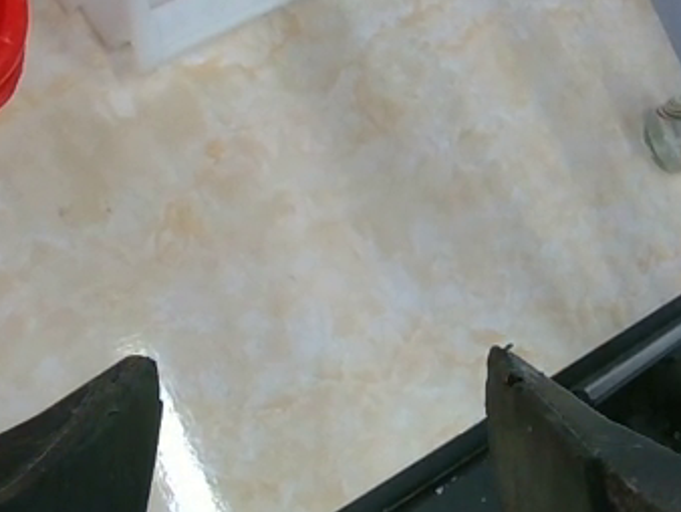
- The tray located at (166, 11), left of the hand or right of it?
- Left, no doubt.
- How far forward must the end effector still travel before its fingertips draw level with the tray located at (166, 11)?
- 0.279 m forward.
